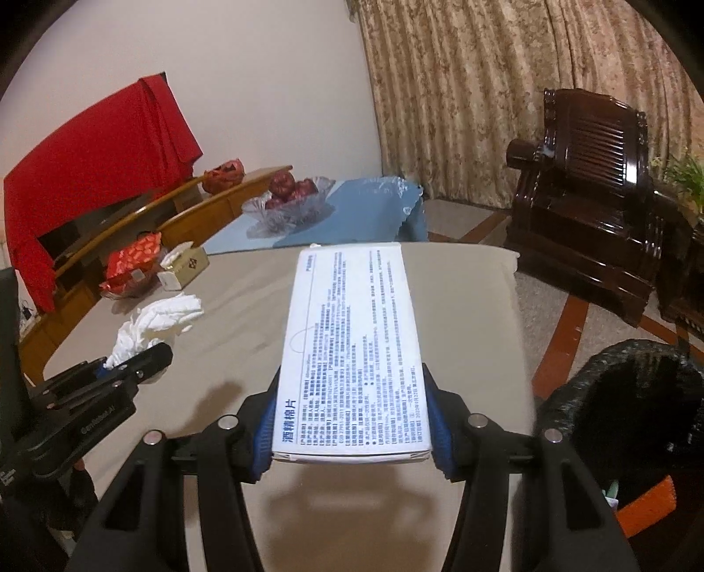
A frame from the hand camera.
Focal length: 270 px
> Calculate the distance from the table at pixel (220, 308) to the white cardboard box at pixel (352, 348). Measure in cm.
41.2
> What does the white cardboard box at pixel (352, 348) measure across? Measure in cm.
5.5
> Which lies at a shorter distance from the camera: the white cardboard box at pixel (352, 348) or the table at pixel (220, 308)?
white cardboard box
